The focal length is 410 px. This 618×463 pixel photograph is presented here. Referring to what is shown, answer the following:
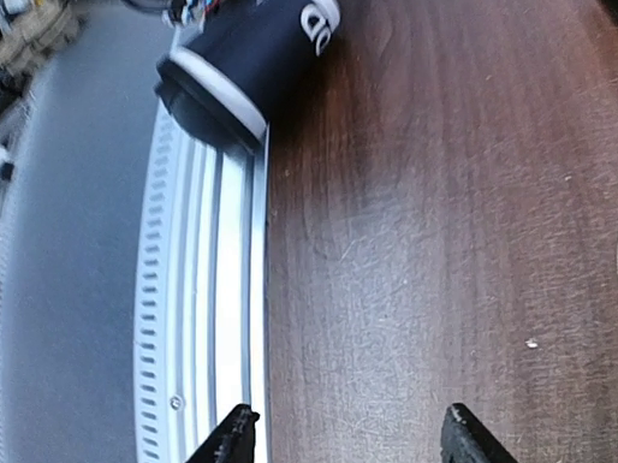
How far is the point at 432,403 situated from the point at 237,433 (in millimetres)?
147

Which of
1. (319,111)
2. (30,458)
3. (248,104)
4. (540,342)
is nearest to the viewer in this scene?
(540,342)

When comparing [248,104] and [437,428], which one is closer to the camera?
[437,428]

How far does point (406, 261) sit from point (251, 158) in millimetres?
137

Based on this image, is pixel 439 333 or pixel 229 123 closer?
pixel 439 333

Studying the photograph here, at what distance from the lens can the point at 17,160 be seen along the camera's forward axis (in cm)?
53.8

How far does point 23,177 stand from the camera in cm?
50.6

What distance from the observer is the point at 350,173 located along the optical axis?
0.816ft

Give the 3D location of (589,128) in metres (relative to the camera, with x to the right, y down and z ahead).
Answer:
(0.154, -0.056, 0.182)

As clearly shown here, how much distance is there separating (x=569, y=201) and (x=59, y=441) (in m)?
0.495

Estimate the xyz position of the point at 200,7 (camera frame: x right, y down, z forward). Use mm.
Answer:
(-118, -230, 371)

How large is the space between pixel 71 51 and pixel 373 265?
59.7 centimetres

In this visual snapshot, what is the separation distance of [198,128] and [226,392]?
17.1 centimetres

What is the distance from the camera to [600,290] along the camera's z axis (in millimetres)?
166

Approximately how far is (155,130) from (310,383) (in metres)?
0.261

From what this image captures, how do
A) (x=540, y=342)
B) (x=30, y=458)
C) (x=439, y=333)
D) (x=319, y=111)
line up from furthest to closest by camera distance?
(x=30, y=458) → (x=319, y=111) → (x=439, y=333) → (x=540, y=342)

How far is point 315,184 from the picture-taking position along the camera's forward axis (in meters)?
0.259

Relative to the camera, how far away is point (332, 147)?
25.9 centimetres

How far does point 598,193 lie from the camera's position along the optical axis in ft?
0.574

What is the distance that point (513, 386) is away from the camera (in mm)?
177

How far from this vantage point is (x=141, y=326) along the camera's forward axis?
1.003ft

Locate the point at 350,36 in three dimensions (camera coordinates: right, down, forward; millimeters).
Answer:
(29, -142, 274)
